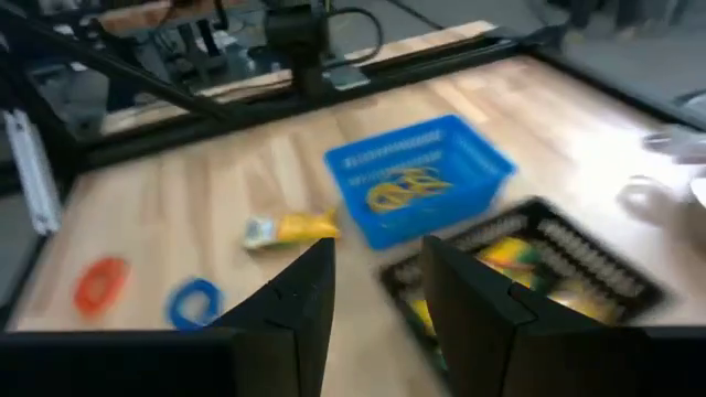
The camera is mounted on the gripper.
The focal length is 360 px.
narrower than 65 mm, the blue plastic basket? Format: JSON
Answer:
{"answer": false}
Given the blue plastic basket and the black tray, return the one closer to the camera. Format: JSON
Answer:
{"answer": "black tray"}
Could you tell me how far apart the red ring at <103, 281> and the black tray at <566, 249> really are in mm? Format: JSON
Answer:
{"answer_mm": 426}
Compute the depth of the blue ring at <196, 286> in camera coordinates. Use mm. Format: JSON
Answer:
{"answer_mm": 336}
